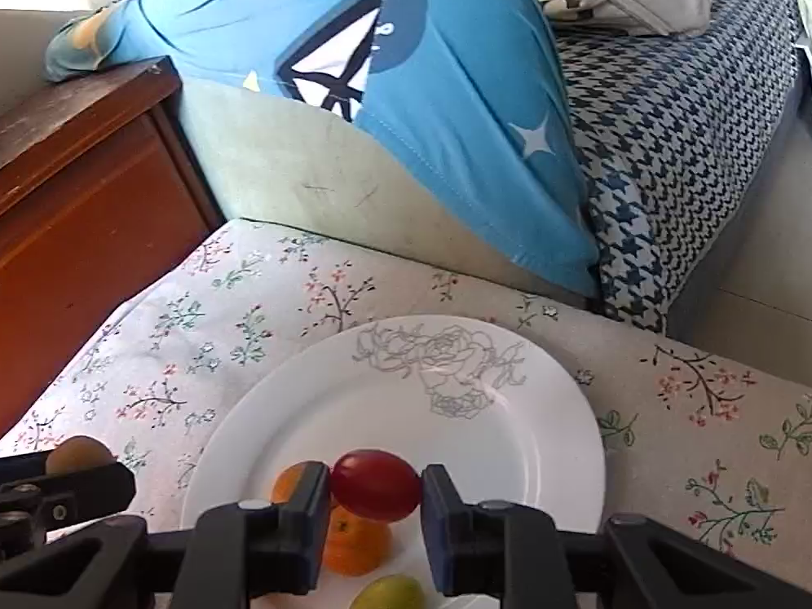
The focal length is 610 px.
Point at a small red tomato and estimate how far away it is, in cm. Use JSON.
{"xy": [372, 484], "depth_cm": 13.7}
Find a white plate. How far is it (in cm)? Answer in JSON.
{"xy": [463, 396], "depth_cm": 29.8}
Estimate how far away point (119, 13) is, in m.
0.445
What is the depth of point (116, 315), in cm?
47.2
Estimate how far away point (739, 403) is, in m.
0.242
